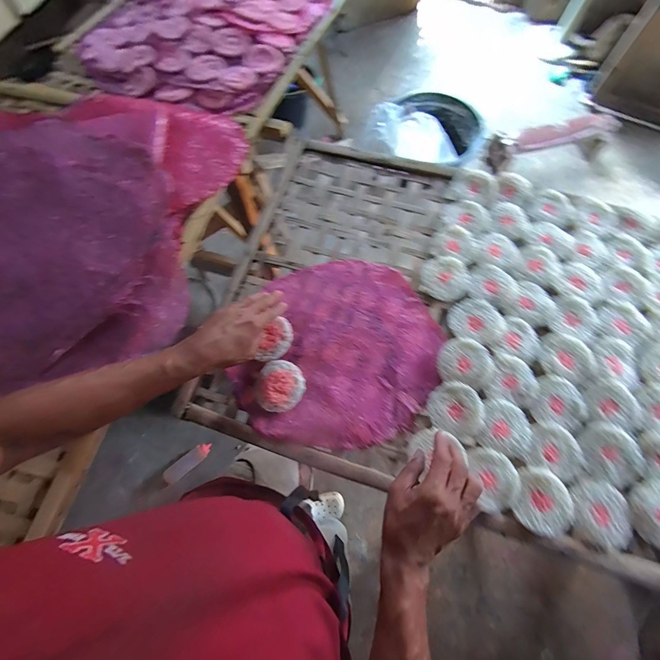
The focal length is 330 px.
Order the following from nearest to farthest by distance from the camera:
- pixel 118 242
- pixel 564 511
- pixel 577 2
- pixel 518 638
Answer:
pixel 564 511
pixel 118 242
pixel 518 638
pixel 577 2

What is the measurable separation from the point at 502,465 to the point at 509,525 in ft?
0.244

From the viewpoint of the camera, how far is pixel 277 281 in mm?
585

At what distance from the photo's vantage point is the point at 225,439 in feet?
4.166

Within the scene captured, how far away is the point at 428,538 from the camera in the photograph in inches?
14.10

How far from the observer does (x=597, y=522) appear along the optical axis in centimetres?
42.7

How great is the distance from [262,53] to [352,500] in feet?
4.443

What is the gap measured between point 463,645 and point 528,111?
2.538 m

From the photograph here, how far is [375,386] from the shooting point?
0.515 m

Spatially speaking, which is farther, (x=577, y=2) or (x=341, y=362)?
(x=577, y=2)

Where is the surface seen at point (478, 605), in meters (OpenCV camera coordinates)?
(0.496, 0.919, 1.101)

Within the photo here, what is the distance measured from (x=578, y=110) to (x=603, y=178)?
1.401ft

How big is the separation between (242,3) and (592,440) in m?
1.139

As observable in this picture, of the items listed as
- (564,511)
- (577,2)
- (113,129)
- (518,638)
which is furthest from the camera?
(577,2)

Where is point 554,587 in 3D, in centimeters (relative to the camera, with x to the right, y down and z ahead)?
(75.2, 86.2, 110.3)

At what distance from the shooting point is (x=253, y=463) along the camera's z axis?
641 millimetres

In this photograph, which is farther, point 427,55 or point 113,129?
point 427,55

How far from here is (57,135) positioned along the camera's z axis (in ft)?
1.916

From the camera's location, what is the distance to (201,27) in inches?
28.96

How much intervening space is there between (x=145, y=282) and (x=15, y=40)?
1.564 meters

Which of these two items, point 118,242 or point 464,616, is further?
point 464,616

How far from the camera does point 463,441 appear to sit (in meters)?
0.472

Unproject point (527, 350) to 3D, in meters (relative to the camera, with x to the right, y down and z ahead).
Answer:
(0.306, 0.032, 0.511)
